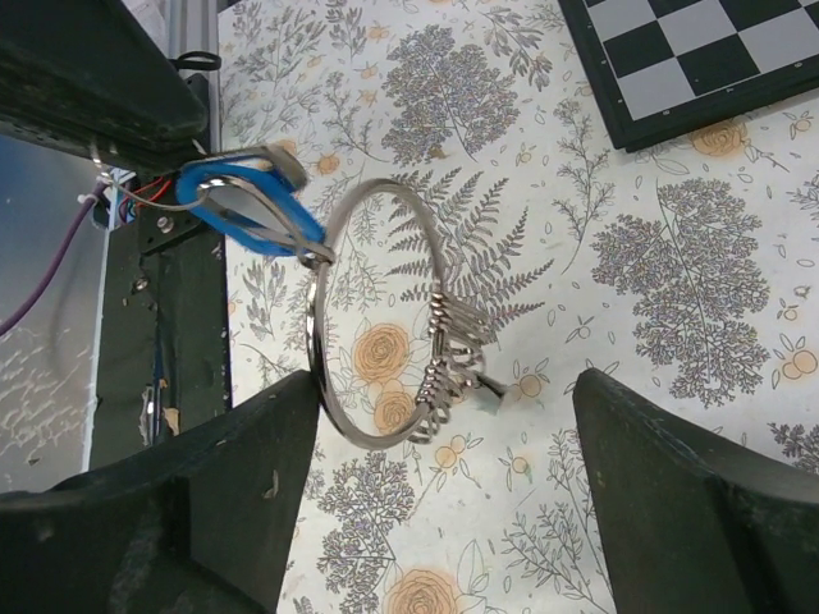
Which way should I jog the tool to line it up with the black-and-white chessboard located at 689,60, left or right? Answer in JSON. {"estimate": "right"}
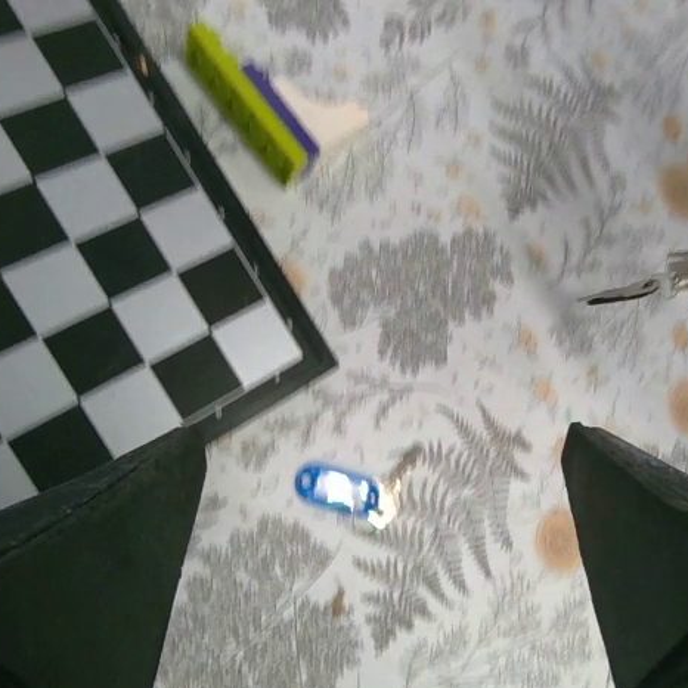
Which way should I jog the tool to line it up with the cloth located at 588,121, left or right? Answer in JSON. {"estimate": "right"}
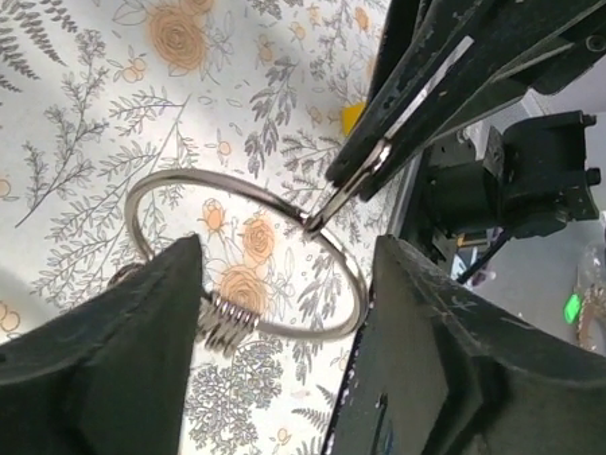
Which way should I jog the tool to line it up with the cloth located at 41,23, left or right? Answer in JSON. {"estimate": "left"}
